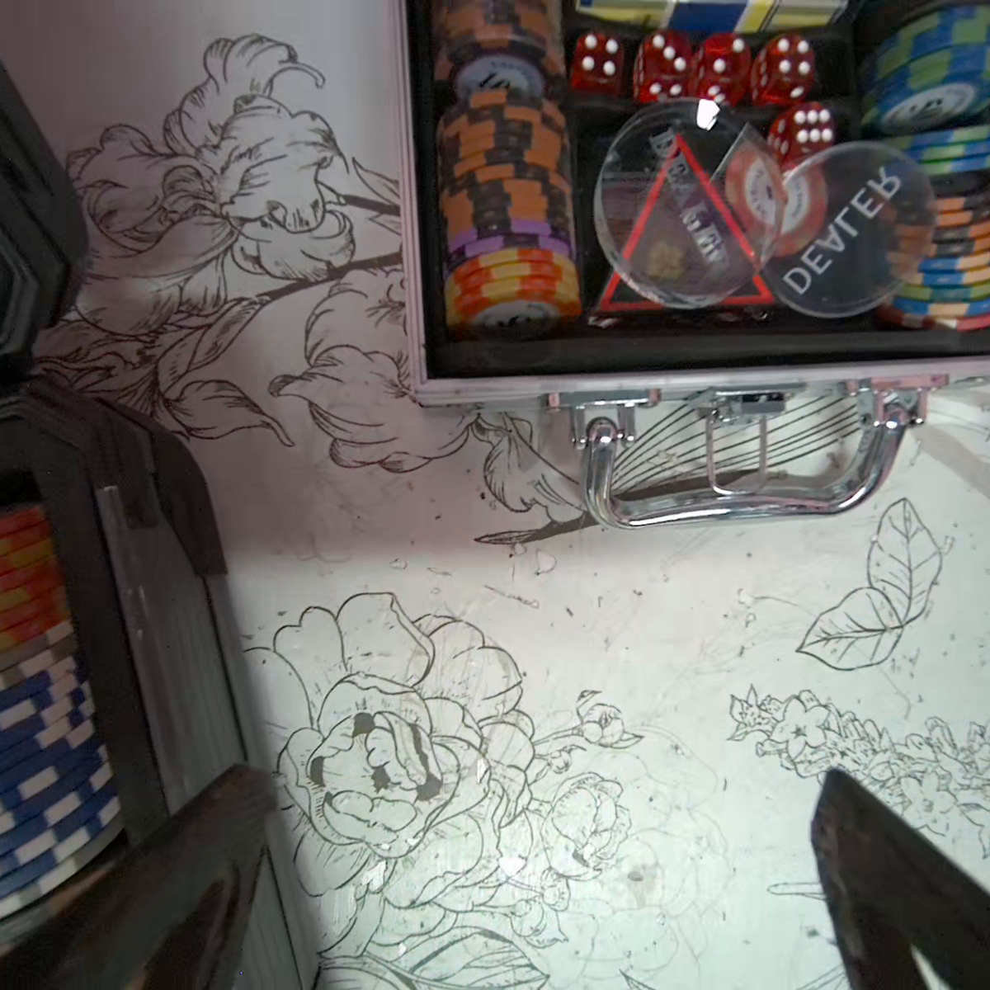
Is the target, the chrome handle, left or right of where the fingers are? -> Hmm, right.
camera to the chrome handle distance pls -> Close to 7.4 inches.
